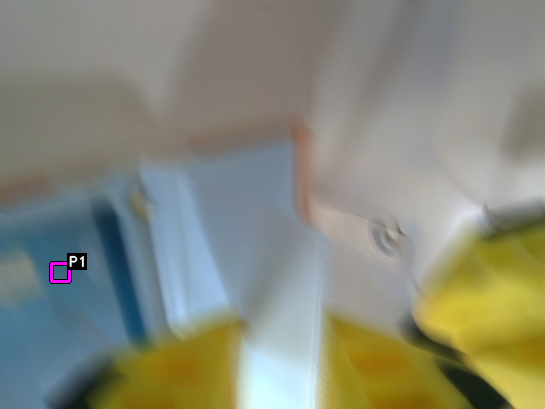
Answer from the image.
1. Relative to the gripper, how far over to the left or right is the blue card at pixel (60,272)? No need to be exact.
left: 2 inches
